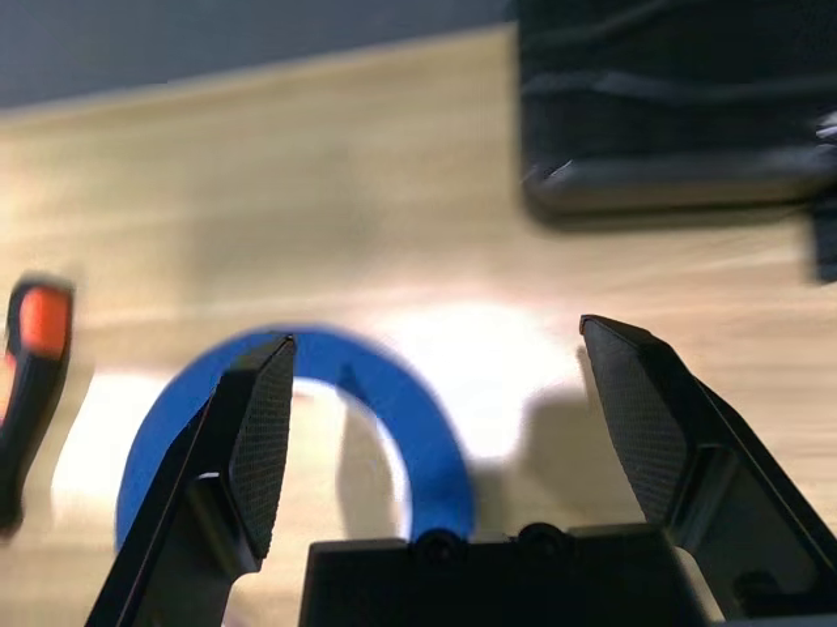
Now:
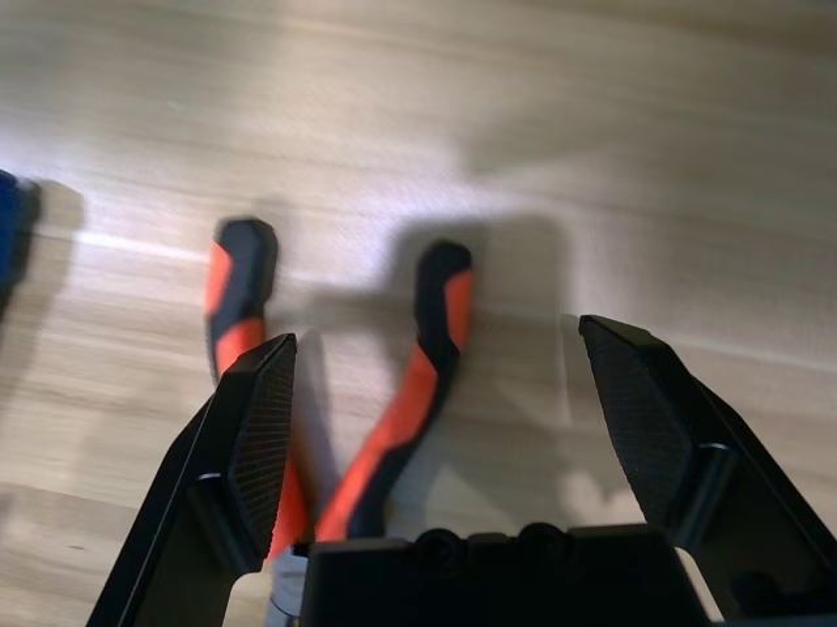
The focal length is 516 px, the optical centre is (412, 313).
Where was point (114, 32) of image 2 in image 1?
out of view
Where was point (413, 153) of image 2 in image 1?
[55, 218]
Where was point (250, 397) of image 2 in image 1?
on the gripper
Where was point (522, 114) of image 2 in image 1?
[127, 178]
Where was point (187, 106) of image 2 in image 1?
out of view
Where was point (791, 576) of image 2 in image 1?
on the gripper
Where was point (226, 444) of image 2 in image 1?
on the gripper
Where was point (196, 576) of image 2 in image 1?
on the gripper
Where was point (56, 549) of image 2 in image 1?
out of view
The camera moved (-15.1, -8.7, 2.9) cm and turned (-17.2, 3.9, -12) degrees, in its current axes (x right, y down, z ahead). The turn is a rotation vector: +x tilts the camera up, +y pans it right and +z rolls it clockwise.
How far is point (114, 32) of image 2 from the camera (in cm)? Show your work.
Match in image 1: out of view, so can't triangulate
Depth: about 15.8 cm
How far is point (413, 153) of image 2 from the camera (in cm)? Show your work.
Match in image 1: (55, 218)
Lens distortion: small
Corrected for the turn = (55, 218) rotated by (17.2, -3.9, 12) degrees = (-4, -63)
Parallax in x = -4 - 413 = -417 px
Pixels from centre = -4 - 412 = -416 px
Depth = (focal length * move right - pixels from centre * move ahead) / parallax = (516 * (-15.1) - (-416) * 2.9) / (-417) = (-7791.6 - (-1206.4)) / (-417) = -6585.2 / (-417) = 15.8 cm
